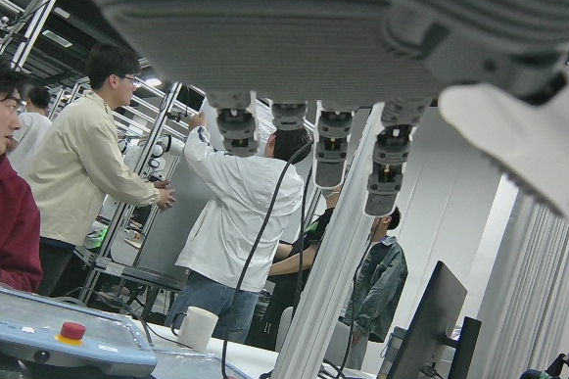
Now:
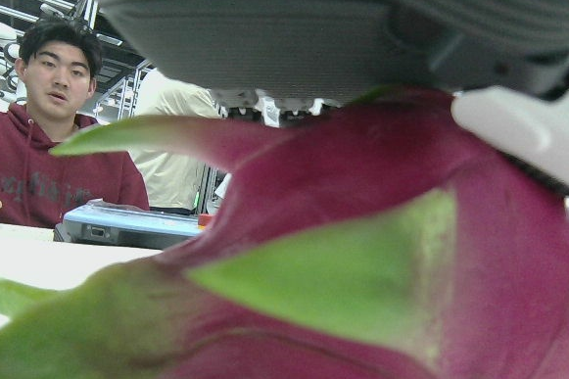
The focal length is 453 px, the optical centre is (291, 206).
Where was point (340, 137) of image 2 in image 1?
out of view
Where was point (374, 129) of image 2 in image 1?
out of view
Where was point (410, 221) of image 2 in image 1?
out of view
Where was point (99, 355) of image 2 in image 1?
out of view
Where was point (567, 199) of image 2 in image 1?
out of view
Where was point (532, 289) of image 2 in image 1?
out of view
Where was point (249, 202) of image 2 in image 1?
out of view
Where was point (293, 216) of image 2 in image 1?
out of view
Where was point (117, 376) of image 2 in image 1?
out of view
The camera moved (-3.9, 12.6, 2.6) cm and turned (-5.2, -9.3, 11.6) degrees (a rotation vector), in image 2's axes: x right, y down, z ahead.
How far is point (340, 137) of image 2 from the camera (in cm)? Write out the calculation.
In image 1: out of view, so can't triangulate
Estimated depth ≈ 9.8 cm
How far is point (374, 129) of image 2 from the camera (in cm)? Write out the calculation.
In image 1: out of view, so can't triangulate
Estimated depth ≈ 9.7 cm
